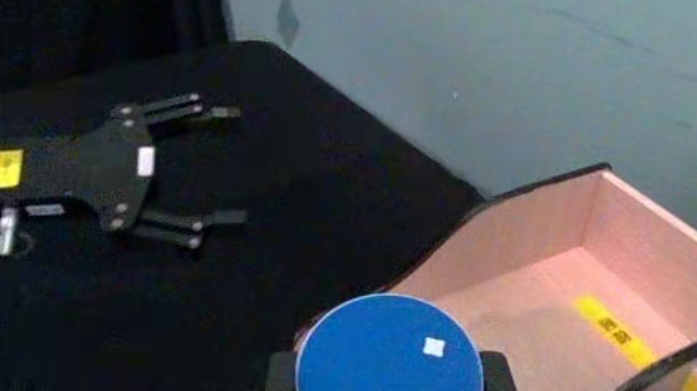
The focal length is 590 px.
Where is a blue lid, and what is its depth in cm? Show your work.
Position in the image: (389, 378)
Opposite edges: (297, 382), (481, 382)
Size in pixels = 481 − 297 = 184 px
True size ≈ 4.6 cm
Distance = focal length × true size / size in pixels = 590 × 4.6 / 184 = 14.8 cm
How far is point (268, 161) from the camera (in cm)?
58.5
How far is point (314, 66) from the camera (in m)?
0.752
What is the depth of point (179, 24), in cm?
92.4
